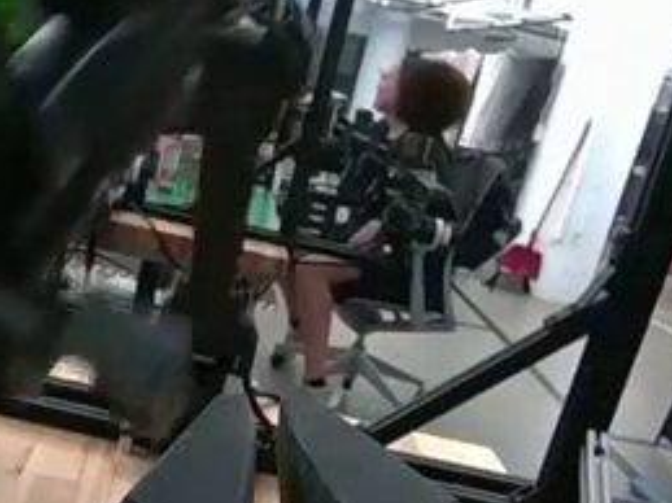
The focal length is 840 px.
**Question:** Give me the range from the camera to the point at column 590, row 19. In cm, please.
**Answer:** Roughly 489.8 cm from the viewpoint.

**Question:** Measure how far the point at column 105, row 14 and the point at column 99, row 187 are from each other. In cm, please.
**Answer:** It's about 6.1 cm.

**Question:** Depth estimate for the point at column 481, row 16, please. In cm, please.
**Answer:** Its depth is about 494.4 cm.

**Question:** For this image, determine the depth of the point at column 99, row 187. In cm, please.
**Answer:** Approximately 29.3 cm.

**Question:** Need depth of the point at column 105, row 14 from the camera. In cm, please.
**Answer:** Around 26.8 cm.

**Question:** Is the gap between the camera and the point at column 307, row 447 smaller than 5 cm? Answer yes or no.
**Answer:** No.

